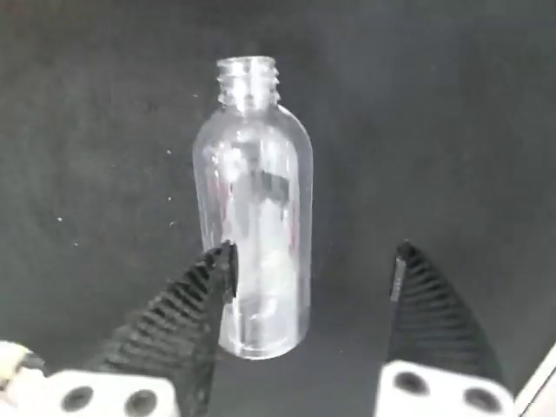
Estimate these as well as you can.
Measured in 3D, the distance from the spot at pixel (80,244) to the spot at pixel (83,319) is 0.045m.
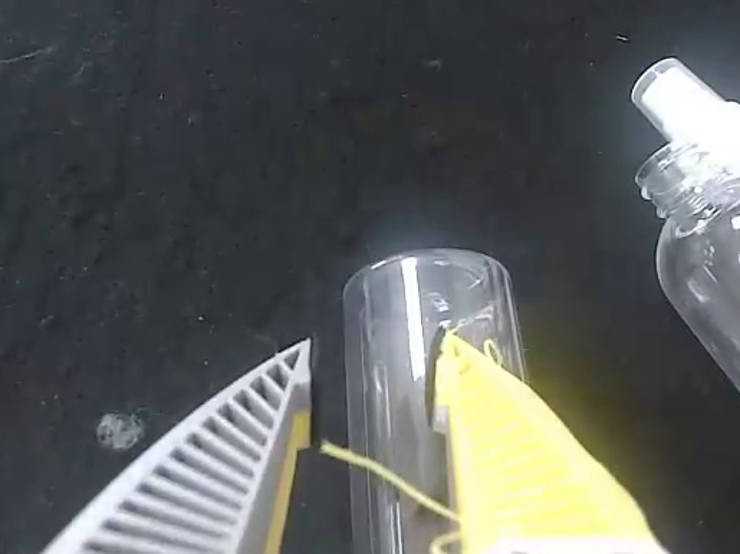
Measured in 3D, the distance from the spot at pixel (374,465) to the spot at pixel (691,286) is 0.097m.
